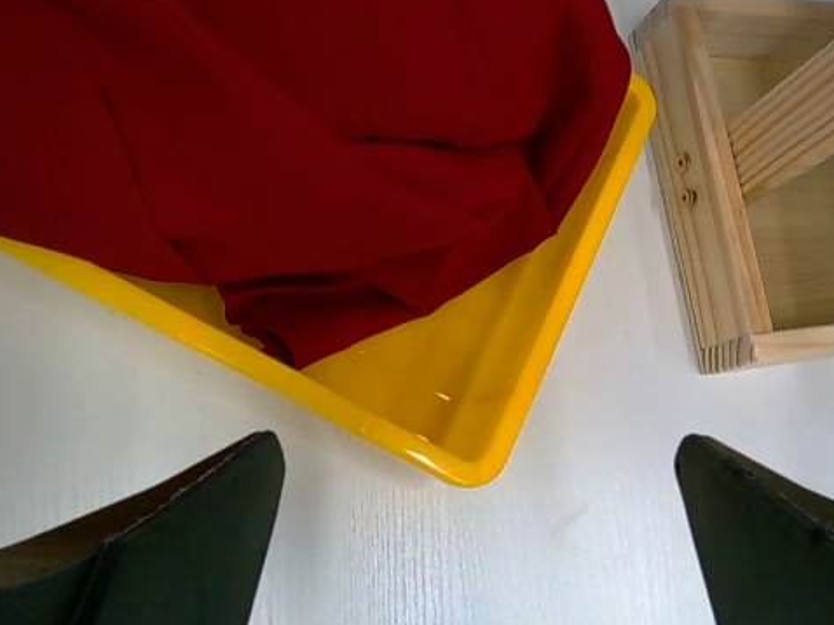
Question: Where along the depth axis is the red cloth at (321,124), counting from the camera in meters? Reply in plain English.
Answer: The distance between the lens and the red cloth is 0.261 metres.

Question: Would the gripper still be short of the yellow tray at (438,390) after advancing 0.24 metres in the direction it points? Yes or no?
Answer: No

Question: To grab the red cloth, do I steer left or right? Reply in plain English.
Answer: The red cloth lies to the gripper's left.

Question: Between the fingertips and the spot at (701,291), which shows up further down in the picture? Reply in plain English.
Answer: In the picture, the fingertips appear further down.

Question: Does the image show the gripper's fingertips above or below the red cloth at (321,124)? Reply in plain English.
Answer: In the image, the gripper's fingertips are below the red cloth at (321,124).

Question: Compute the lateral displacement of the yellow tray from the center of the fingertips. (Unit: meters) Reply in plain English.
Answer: The sideways correction needed to align the end effector with the yellow tray is 0.028 metres to the left.

